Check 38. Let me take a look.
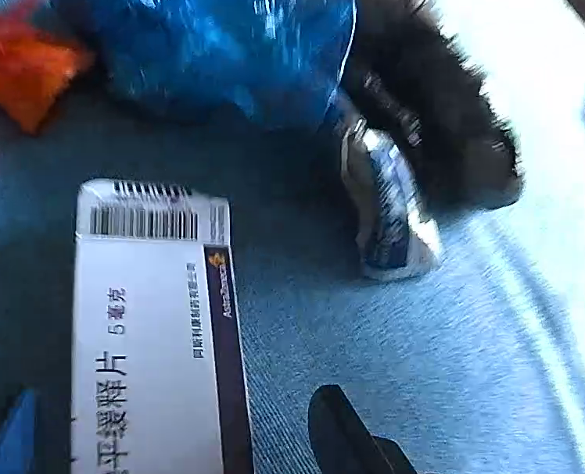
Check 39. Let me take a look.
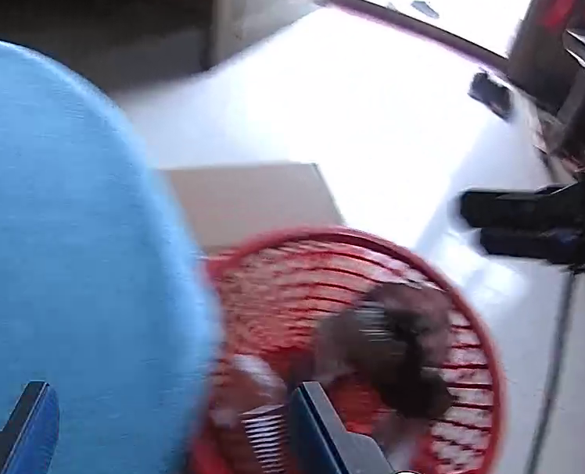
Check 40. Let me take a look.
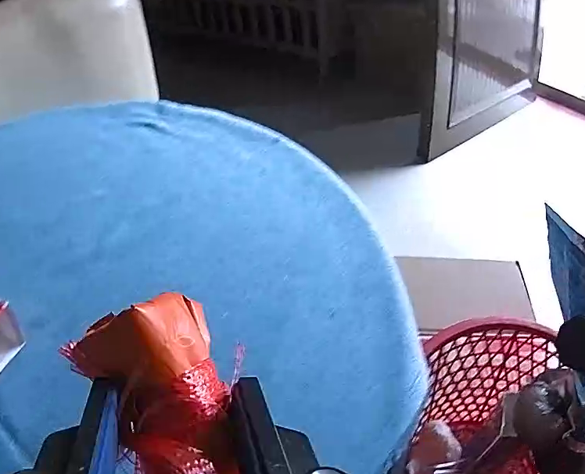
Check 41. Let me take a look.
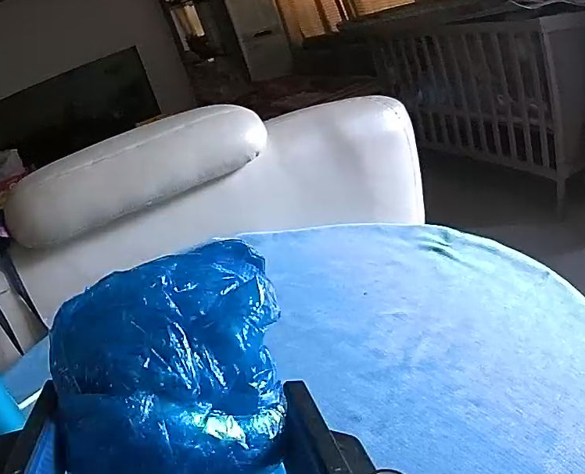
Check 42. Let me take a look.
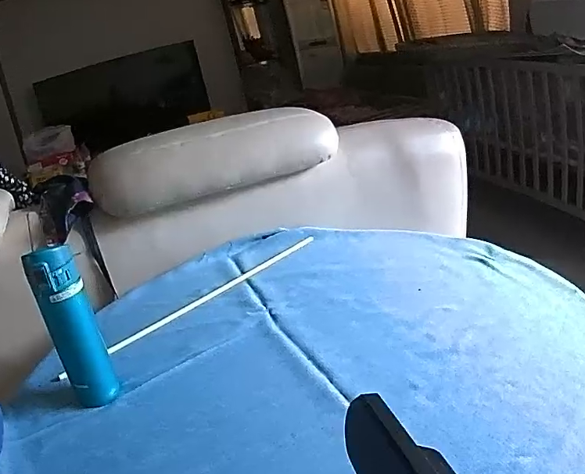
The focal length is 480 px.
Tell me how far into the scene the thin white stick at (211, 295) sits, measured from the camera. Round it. 34 in
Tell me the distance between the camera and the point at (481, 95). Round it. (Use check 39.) 74 in
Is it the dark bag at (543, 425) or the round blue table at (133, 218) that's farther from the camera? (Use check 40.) the round blue table
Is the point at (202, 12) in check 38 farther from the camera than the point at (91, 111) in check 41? no
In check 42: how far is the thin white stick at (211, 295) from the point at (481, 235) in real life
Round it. 73 in
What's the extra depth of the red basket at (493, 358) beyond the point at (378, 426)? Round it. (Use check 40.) 5 in
